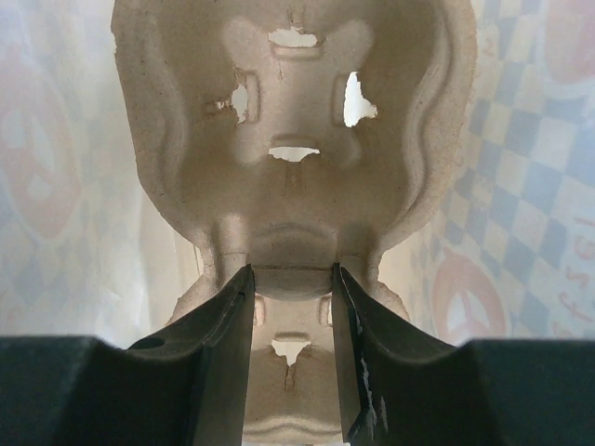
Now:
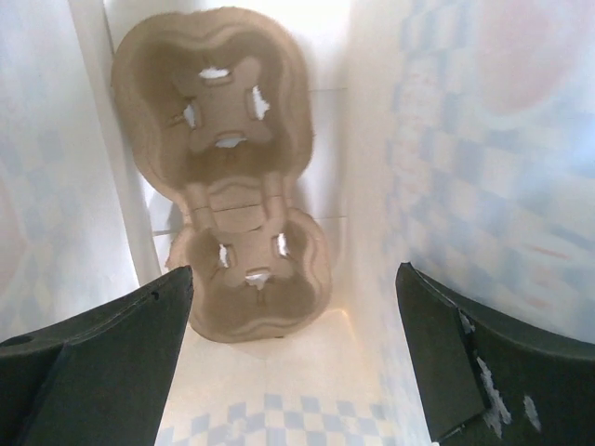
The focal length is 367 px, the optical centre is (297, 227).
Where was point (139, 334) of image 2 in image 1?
on the gripper
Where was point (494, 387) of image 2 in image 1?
on the gripper
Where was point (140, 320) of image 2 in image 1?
on the gripper
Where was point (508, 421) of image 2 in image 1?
on the gripper
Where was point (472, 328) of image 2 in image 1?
on the gripper
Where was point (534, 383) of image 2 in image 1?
on the gripper
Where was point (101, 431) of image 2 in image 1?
on the gripper
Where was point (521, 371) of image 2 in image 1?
on the gripper
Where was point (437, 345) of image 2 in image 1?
on the gripper
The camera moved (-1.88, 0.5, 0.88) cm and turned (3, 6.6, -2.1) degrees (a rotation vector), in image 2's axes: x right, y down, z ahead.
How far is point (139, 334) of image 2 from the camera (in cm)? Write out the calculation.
In image 1: it moves with the camera, so can't triangulate
Depth by eye: about 10.0 cm
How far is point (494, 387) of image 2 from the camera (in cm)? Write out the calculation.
In image 1: it moves with the camera, so can't triangulate
Depth by eye: about 7.6 cm
